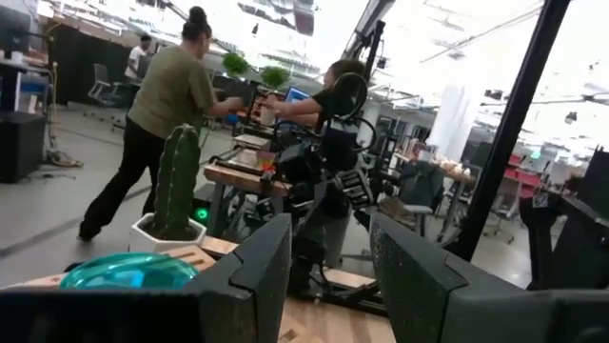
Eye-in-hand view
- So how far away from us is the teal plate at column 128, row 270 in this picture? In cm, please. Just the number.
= 40.6
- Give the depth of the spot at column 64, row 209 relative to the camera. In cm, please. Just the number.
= 269.5
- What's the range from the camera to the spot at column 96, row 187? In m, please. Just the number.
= 3.309
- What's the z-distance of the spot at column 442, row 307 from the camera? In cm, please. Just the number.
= 6.1
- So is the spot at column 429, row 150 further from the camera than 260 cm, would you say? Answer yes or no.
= Yes
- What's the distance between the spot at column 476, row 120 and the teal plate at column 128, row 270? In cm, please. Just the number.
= 537.1
